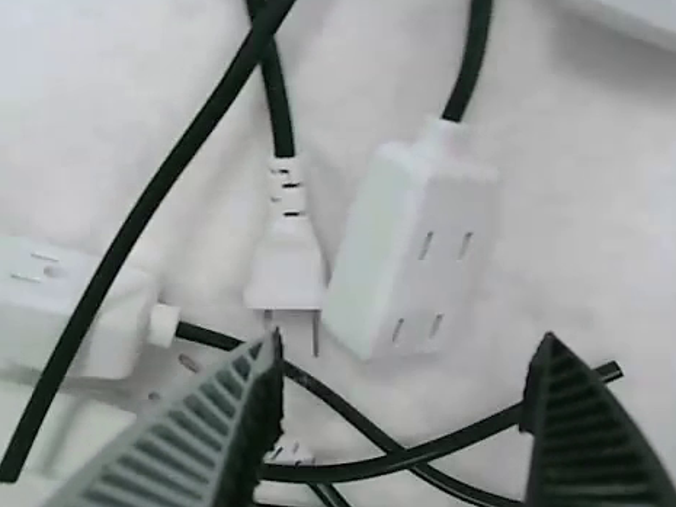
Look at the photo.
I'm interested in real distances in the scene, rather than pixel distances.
Q: How far off is the spot at column 57, row 419 from the spot at column 617, row 423? Answer in a sentence.
A: The segment joining the spot at column 617, row 423 and the spot at column 57, row 419 has a length of 124 mm.
Q: What's the camera's distance to the spot at column 329, row 256? Answer in a sentence.
A: Seen from the camera, the spot at column 329, row 256 lies at a depth of 164 mm.
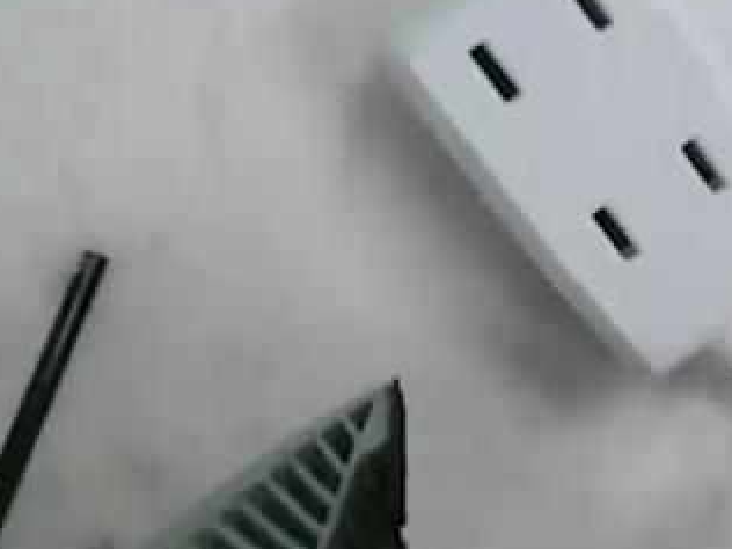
Q: How far off is the spot at column 582, row 221 from the white outlet block at column 594, row 140? Answer in a sentence.
A: The segment joining the white outlet block at column 594, row 140 and the spot at column 582, row 221 has a length of 8 mm.
Q: What's the camera's distance to the spot at column 54, row 144? Answer in a sentence.
A: Seen from the camera, the spot at column 54, row 144 lies at a depth of 118 mm.
